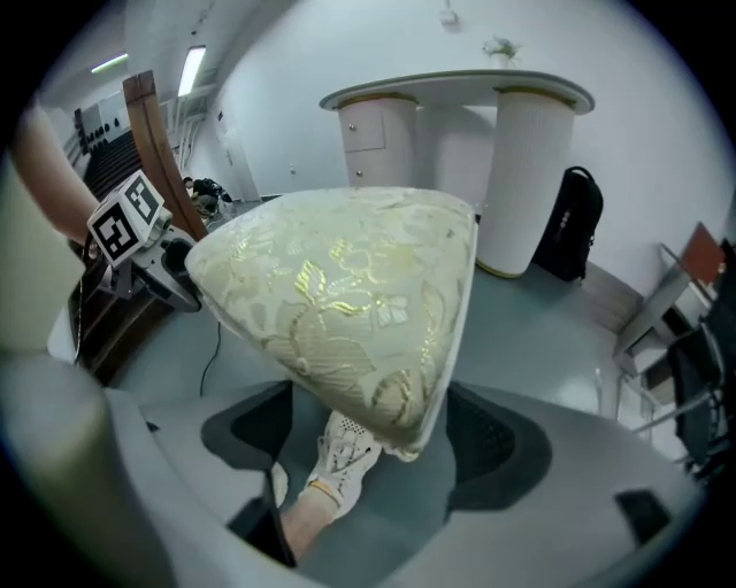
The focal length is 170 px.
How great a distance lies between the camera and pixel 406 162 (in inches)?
32.00

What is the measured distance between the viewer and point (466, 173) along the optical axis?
920 millimetres

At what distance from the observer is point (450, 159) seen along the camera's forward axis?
0.91 metres

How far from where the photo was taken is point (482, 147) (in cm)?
75.3

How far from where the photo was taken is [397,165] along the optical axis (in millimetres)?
801

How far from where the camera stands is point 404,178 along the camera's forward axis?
871mm
